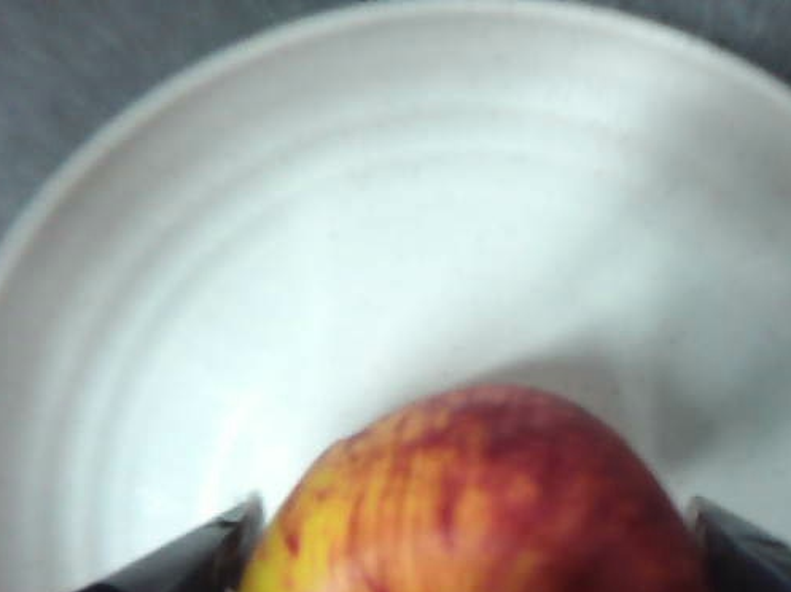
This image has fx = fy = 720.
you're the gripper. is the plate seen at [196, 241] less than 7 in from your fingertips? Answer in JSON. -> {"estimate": true}
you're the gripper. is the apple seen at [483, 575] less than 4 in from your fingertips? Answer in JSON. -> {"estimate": true}
